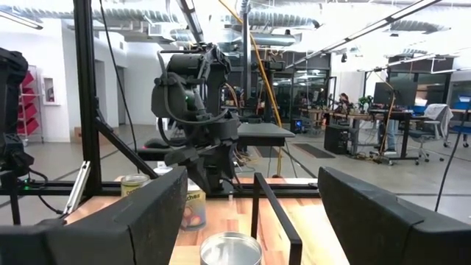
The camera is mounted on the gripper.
- I need the distance from the fingertips to the can seen at (229,247). (in centimetres)
- About 19.6 cm
- Up or down, going by the wrist camera, to point the end effector at the black frame bar seen at (295,251)?
- Down
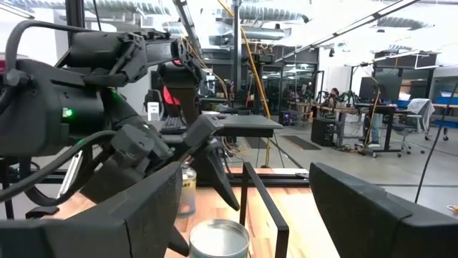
- I need the distance from the fingertips to the can seen at (218,236). (in centimetres)
- About 18.9 cm
- Up or down, going by the wrist camera, to point the end effector at the black frame bar seen at (280,221)?
- Down
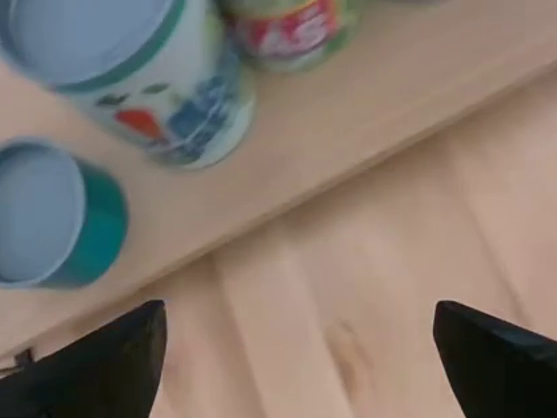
- I need the distance from the fingertips to the teal tuna can seen at (43,218). (in centimetres)
- About 12.6 cm
